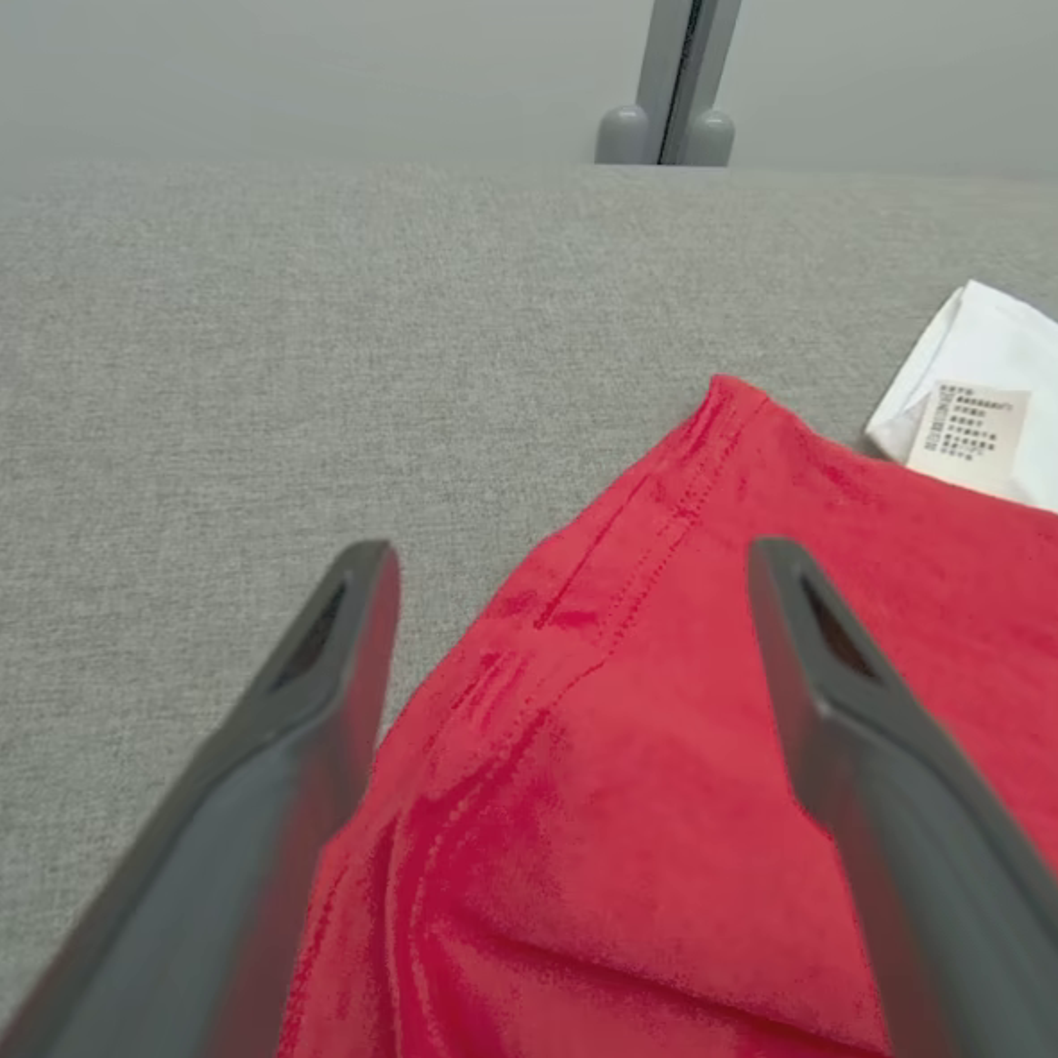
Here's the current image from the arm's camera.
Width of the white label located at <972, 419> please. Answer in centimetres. about 2.6 centimetres
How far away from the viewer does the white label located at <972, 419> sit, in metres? about 0.235 metres
